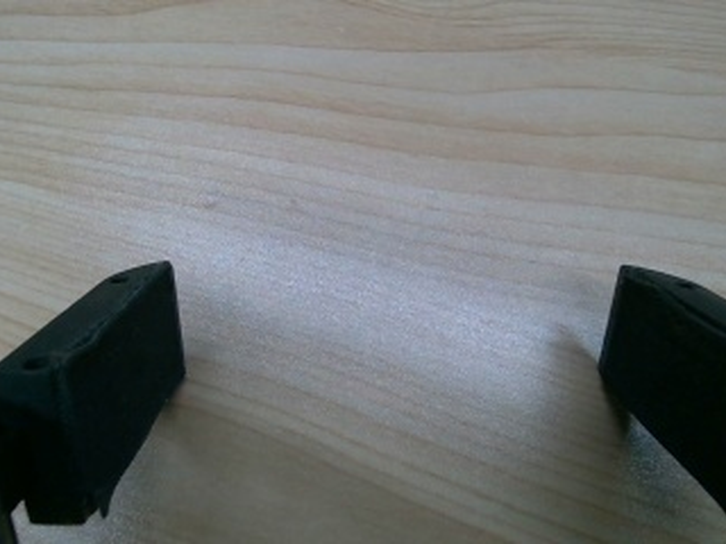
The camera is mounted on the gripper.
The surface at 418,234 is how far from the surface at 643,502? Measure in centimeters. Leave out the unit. 6.8
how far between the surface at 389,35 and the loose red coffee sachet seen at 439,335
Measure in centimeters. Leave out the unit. loose red coffee sachet not visible
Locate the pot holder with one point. no pot holder in view
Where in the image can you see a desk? 380,146
